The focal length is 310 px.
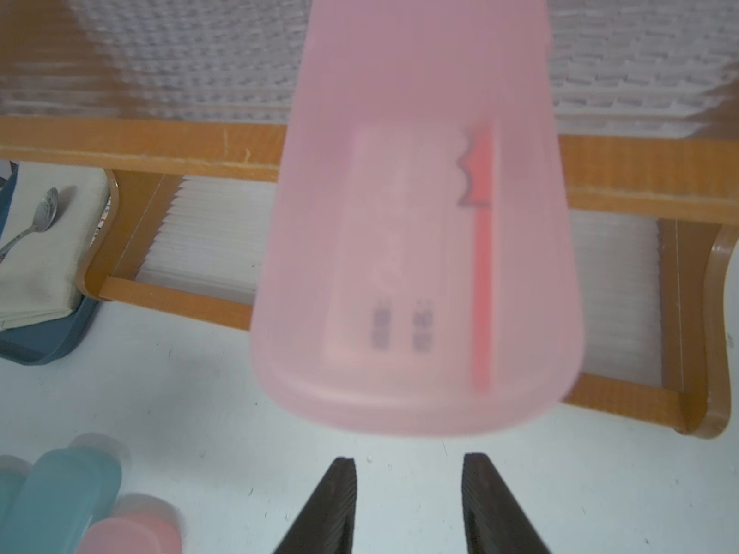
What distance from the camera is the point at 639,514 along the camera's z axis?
0.176 meters

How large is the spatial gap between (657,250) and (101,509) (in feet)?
1.508

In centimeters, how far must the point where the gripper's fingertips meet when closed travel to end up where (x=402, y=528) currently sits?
15.0

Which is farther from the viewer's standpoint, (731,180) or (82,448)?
(82,448)

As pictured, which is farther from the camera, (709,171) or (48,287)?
(48,287)

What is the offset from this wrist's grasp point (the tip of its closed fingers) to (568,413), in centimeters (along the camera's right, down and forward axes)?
(12.6, 3.2, 10.9)

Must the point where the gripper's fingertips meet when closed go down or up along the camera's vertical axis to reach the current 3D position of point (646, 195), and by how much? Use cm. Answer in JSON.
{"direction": "up", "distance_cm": 7.4}

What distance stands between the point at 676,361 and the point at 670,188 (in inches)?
6.49

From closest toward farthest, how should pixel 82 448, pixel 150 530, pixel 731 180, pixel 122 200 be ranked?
1. pixel 731 180
2. pixel 150 530
3. pixel 82 448
4. pixel 122 200

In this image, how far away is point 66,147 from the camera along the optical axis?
0.438ft

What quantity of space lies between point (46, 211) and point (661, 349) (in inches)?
22.53

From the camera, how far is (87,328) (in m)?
0.316

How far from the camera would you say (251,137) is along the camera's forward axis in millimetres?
113

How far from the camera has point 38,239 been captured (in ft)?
1.123

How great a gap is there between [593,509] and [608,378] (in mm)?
77

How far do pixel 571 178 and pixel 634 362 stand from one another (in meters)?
0.181

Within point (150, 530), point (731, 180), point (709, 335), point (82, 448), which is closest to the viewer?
point (731, 180)

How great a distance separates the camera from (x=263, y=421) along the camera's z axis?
24.6 centimetres

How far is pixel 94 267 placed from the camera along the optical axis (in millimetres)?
298

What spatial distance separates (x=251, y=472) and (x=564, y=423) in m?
0.228

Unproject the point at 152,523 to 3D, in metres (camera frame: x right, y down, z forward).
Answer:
(-0.165, 0.176, 0.238)

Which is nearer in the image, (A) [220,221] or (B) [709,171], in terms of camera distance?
(B) [709,171]

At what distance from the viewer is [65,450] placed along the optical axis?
0.272 meters

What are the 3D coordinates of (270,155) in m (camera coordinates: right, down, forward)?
(-0.033, -0.038, 0.107)

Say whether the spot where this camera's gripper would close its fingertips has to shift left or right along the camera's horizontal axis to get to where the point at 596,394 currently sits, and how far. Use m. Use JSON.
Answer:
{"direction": "right", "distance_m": 0.131}

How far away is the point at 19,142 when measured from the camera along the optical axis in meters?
0.140

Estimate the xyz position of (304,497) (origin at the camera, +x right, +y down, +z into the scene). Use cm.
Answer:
(-4.7, 14.9, 22.1)
